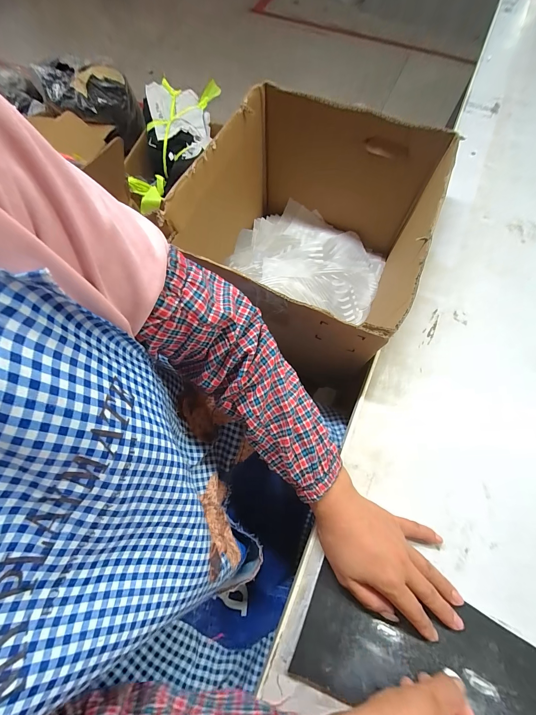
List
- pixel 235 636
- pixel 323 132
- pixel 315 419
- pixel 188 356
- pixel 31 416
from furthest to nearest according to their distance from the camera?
pixel 323 132
pixel 235 636
pixel 315 419
pixel 188 356
pixel 31 416

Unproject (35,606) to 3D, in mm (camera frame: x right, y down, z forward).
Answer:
(-133, 143, 165)

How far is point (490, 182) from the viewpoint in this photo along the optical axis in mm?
536

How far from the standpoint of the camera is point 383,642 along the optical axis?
11.40 inches

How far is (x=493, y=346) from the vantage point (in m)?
0.423

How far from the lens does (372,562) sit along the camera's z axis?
0.280m

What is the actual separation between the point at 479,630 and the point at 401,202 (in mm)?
672

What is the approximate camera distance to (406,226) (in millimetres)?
614

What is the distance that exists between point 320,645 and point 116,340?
0.353 m

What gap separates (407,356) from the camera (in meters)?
0.417

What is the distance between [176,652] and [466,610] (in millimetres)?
314

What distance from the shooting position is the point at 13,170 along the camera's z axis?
133 millimetres

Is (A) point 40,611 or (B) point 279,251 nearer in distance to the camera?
(A) point 40,611

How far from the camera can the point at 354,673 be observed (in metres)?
0.280

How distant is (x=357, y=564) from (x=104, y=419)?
273mm

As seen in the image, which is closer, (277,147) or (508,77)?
(277,147)

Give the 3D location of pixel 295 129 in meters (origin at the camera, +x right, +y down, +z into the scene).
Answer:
(0.049, -0.412, 0.519)

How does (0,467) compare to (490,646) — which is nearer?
(0,467)

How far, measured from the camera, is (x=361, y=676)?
0.917 ft

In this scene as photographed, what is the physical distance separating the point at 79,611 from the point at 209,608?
239mm

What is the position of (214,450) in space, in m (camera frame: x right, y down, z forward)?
(-0.071, 0.124, 0.381)

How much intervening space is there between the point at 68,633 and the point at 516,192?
82.8 cm

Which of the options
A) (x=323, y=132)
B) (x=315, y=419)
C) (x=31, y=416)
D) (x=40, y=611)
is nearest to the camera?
(x=31, y=416)
